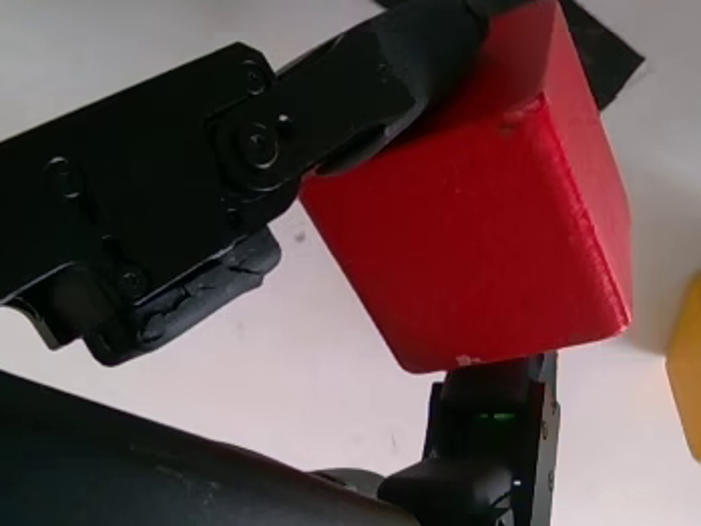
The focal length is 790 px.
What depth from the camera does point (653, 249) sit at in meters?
0.257

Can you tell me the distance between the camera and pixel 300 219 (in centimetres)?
25.3

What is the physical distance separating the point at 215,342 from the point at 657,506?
23.3cm

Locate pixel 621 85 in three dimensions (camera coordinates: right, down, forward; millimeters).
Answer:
(73, -47, 215)

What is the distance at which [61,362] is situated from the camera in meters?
0.313

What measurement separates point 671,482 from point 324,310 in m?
0.196

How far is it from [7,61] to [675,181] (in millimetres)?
193

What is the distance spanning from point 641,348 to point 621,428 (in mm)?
53

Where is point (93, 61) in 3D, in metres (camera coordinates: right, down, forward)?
(-0.068, -0.053, 0.215)

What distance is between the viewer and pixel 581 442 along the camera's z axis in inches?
13.25

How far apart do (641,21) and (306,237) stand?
4.62 inches

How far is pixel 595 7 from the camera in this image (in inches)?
7.85

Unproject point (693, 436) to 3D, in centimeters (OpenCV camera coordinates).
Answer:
(11.8, 6.0, 26.5)

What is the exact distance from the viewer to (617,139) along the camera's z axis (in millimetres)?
227

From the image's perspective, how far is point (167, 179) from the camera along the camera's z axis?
0.289ft

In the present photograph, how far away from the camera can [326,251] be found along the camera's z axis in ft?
0.862

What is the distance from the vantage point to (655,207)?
245mm
